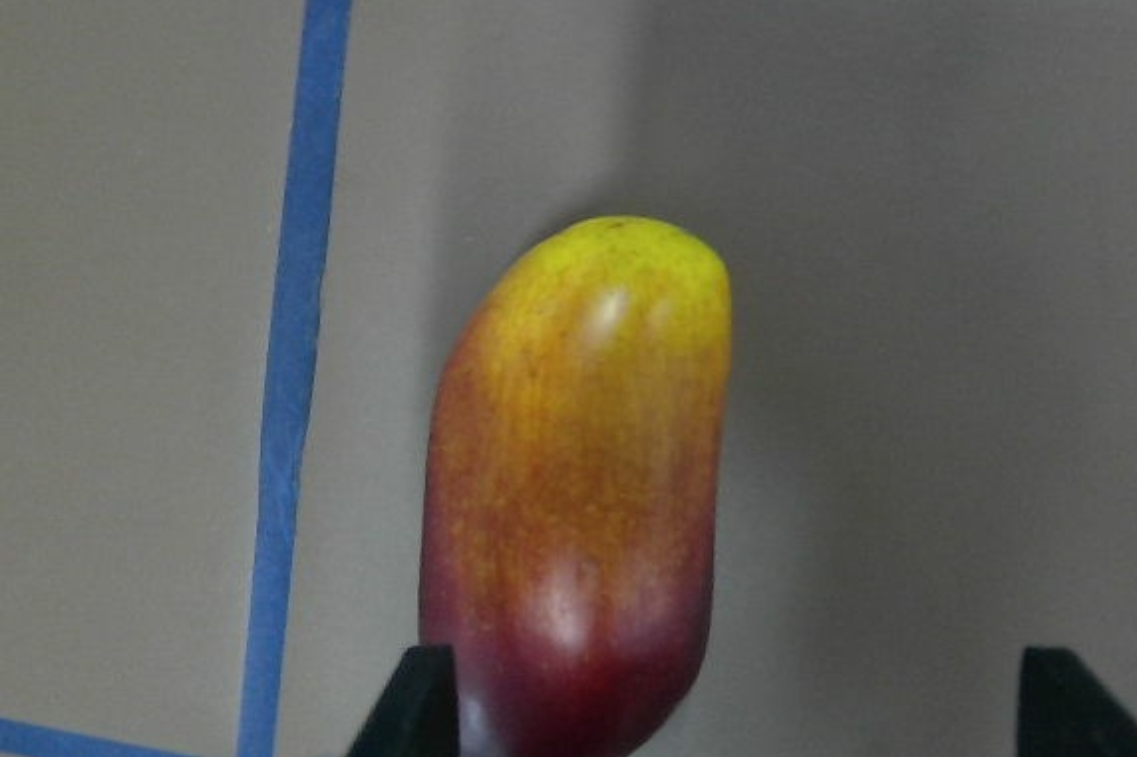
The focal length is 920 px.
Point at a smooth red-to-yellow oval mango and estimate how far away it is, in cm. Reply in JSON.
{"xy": [579, 513], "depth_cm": 17.1}
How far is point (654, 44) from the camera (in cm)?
20.7
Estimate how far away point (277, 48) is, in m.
0.211
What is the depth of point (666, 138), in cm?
20.9
